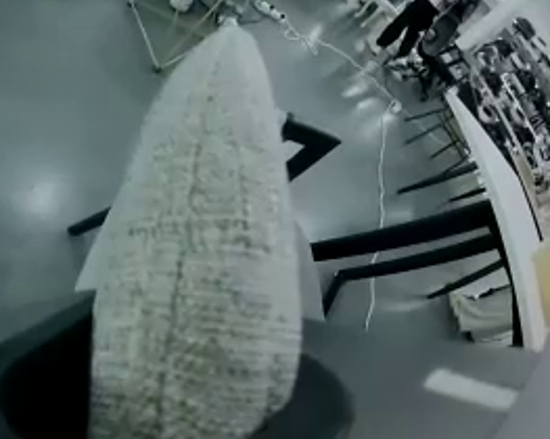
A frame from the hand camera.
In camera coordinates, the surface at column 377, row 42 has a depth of 3.3 metres.
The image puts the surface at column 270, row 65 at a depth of 1.7 metres.
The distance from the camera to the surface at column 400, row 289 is 1.8 metres.
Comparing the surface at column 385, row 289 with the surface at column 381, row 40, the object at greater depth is the surface at column 381, row 40.
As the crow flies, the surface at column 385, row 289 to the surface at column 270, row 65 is 1.3 metres.
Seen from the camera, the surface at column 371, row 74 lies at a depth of 2.8 metres.
